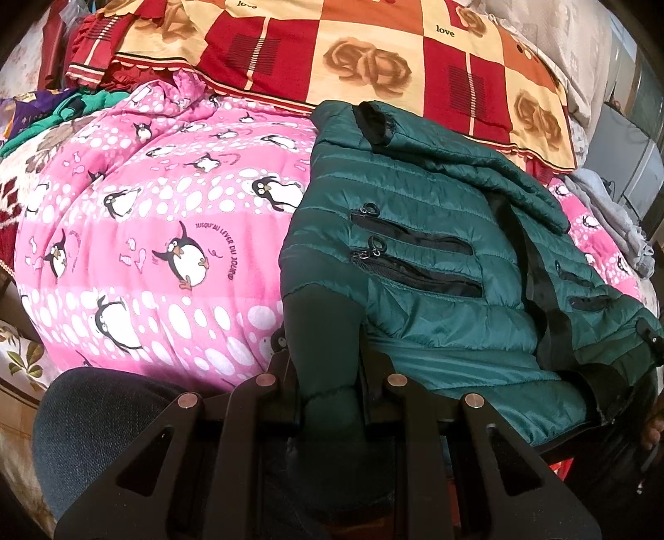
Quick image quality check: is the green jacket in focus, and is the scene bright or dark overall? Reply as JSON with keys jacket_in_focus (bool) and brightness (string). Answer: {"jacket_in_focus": true, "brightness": "bright"}
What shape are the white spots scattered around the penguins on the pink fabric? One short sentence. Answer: They are rounded ovals, like pebbles.
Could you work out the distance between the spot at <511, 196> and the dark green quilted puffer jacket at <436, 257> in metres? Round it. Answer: 0.19 meters
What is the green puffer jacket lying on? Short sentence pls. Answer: The green jacket is lying on the pink penguin-print fabric.
